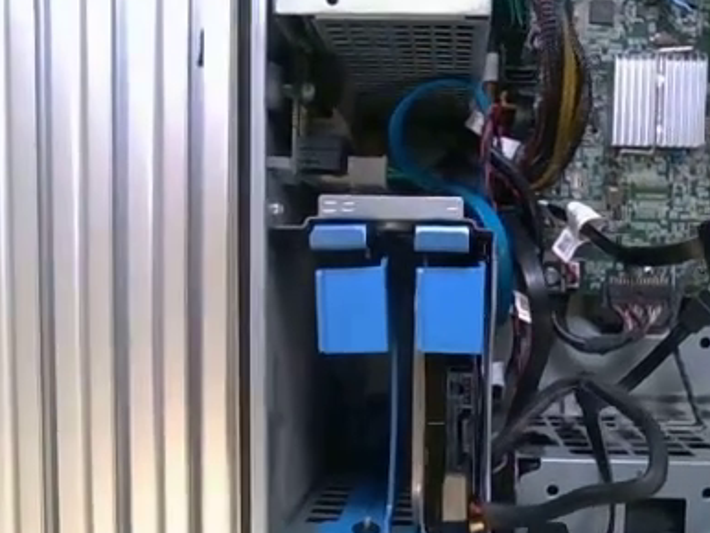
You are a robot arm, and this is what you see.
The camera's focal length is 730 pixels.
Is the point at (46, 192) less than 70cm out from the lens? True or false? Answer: true
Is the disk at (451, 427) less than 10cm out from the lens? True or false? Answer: false
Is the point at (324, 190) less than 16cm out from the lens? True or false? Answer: false
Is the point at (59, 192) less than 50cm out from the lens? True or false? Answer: true
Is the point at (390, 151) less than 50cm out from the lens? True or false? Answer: true
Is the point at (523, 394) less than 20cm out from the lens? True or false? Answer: false
